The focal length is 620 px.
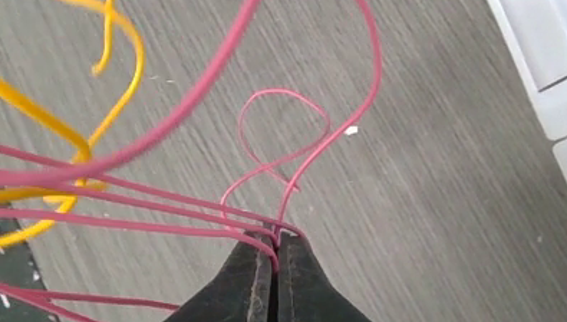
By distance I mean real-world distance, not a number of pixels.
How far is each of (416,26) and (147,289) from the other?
17.5cm

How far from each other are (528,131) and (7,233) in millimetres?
272

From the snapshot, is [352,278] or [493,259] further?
[352,278]

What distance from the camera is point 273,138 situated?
0.27m

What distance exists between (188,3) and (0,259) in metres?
0.18

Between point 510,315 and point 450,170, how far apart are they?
0.191ft

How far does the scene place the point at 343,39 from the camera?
0.831 ft

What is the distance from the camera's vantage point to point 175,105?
290mm

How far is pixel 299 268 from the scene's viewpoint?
0.12m

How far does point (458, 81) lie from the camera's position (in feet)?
0.77

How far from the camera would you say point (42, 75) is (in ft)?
1.07

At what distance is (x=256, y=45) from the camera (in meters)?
0.27

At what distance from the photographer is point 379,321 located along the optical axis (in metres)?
0.25

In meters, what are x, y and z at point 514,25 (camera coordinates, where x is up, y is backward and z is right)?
(0.041, -0.190, 0.071)

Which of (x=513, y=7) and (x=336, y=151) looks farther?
(x=336, y=151)

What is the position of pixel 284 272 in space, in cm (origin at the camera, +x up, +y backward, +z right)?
(-2.0, -11.3, 0.0)

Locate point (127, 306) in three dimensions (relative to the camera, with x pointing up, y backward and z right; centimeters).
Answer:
(-7.2, -30.7, -7.8)

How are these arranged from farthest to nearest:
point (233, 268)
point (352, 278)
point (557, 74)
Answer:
point (352, 278), point (557, 74), point (233, 268)

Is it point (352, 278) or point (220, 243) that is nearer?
point (352, 278)

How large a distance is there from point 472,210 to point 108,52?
185 mm

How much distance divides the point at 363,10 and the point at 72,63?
15.6 centimetres

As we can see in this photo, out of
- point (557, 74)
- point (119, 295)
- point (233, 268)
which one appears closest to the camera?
point (233, 268)

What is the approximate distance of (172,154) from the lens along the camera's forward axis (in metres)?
0.29
